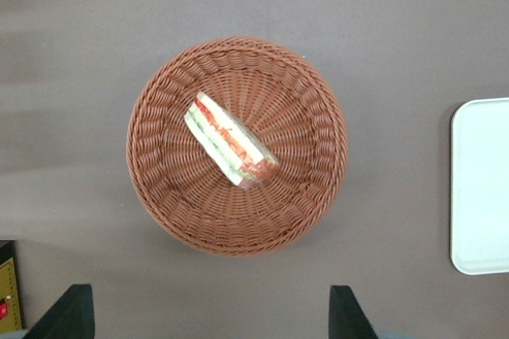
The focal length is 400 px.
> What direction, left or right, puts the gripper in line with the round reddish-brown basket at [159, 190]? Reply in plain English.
Looks like left.
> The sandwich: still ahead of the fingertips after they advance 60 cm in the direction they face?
Nope.
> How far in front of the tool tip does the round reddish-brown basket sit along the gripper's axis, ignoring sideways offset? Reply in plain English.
I'd say 39.9 cm.
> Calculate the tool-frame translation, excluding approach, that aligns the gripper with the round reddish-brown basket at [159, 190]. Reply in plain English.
The gripper should go 10.5 cm to the left and 5.2 cm down.
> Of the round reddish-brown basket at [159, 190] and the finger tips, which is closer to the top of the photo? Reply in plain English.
The round reddish-brown basket at [159, 190] is closer to the top edge than the finger tips.
